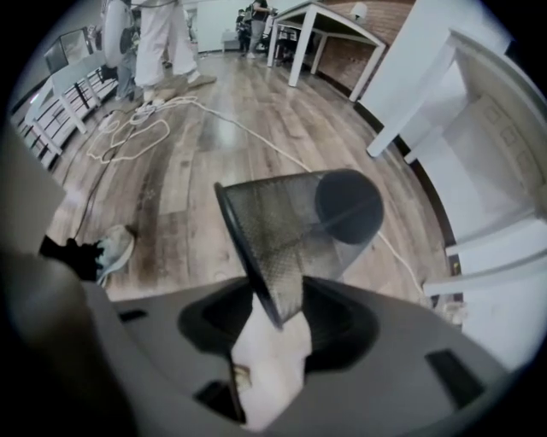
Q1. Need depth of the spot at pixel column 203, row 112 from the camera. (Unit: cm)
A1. That's 51.5 cm.

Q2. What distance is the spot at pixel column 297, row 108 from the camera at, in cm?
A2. I'd say 65.4 cm.

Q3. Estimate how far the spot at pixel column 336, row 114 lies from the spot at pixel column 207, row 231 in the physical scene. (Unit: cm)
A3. Around 106.5 cm, point to point.

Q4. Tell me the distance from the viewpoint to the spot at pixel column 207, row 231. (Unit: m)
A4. Roughly 0.307 m from the viewpoint.

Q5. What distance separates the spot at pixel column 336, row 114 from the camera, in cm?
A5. About 73.5 cm from the camera.

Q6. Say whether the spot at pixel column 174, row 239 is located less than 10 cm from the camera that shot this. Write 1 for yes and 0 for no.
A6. 0

